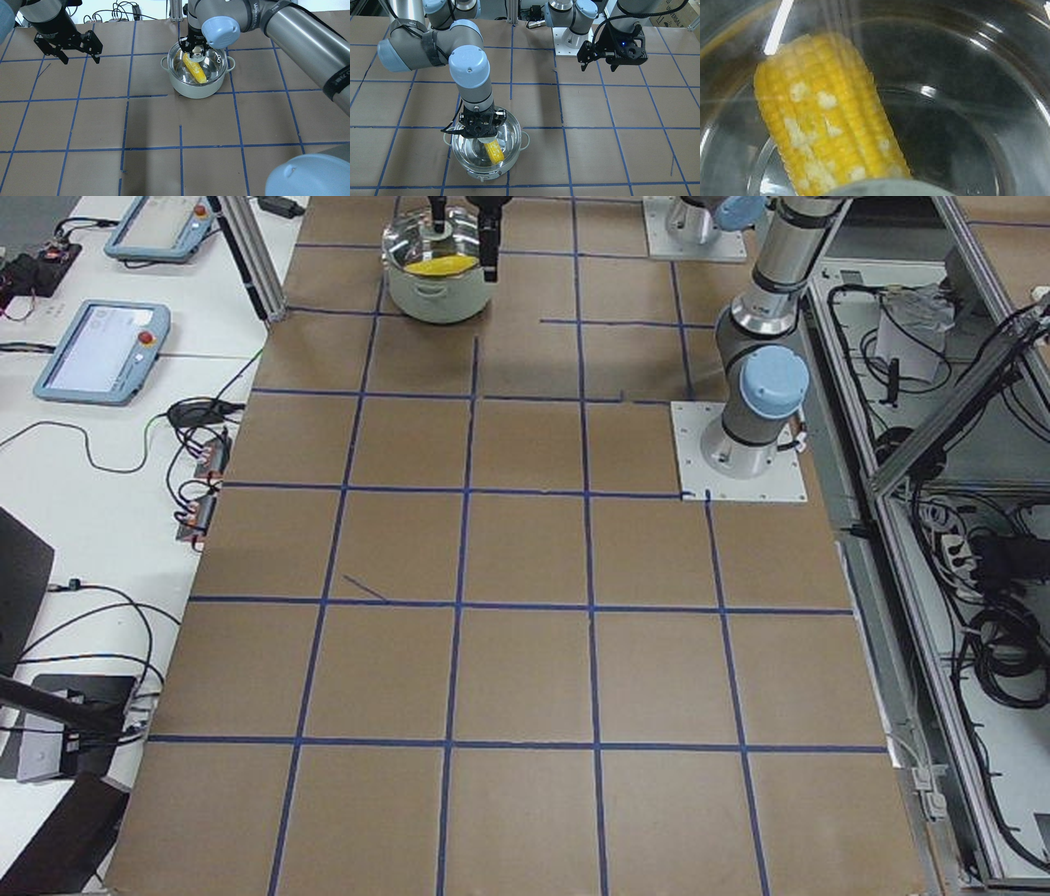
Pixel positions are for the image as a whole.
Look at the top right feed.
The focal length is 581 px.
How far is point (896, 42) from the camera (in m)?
0.26
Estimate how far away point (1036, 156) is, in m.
0.27
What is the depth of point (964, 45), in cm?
24.9
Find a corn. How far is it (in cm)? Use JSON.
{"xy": [820, 113], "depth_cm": 23.0}
